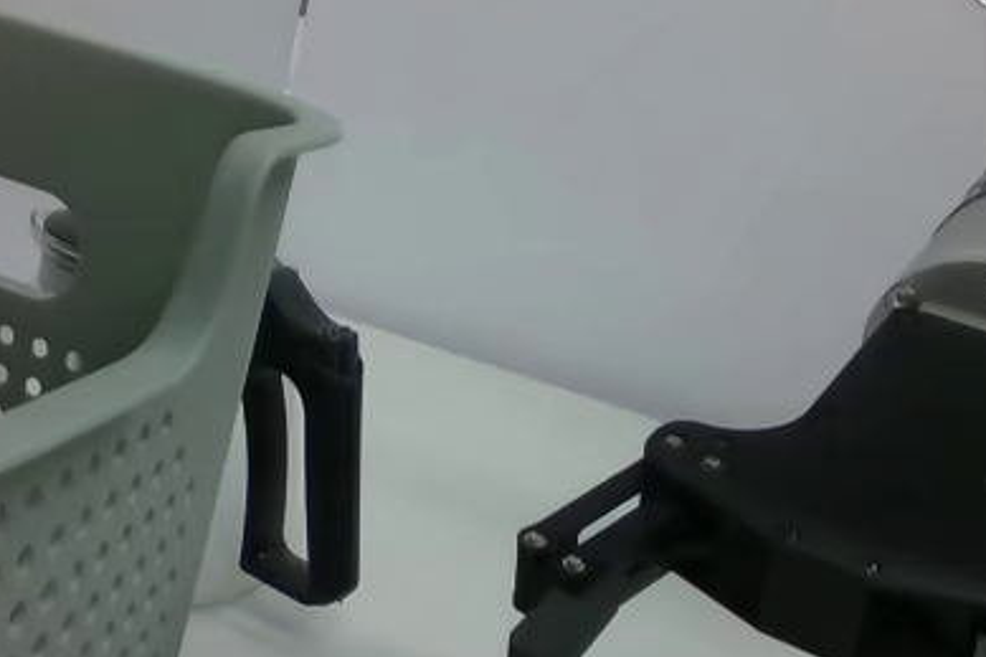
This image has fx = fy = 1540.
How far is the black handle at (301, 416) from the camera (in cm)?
51.8
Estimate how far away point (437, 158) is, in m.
0.898
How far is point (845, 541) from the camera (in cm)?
35.7
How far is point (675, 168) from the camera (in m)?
0.856
